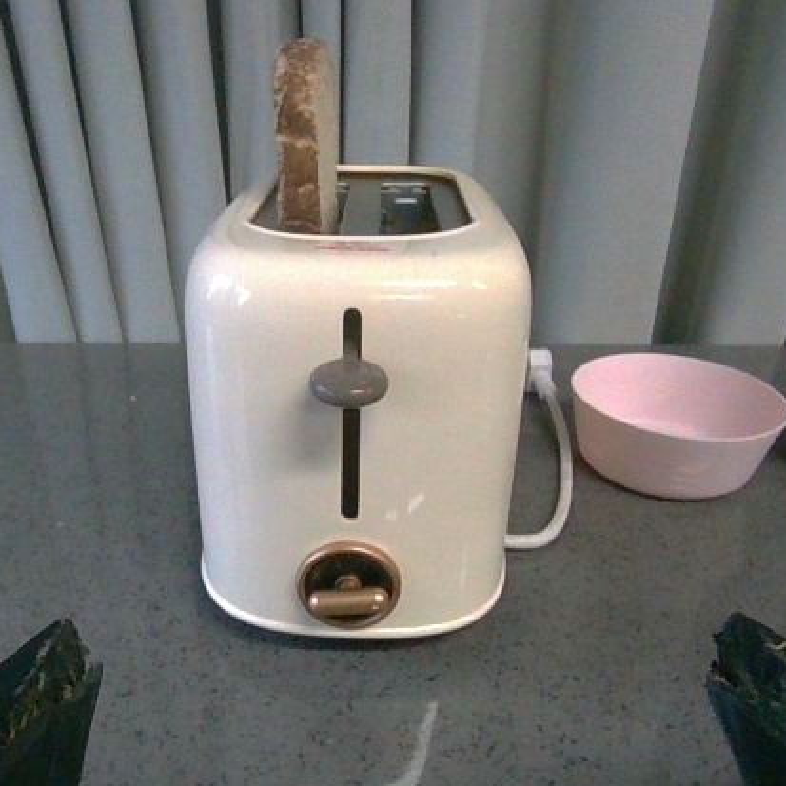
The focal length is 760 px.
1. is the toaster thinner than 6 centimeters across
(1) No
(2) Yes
1
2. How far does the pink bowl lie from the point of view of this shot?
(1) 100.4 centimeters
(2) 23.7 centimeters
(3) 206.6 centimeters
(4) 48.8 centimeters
4
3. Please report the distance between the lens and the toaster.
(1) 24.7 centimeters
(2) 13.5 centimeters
1
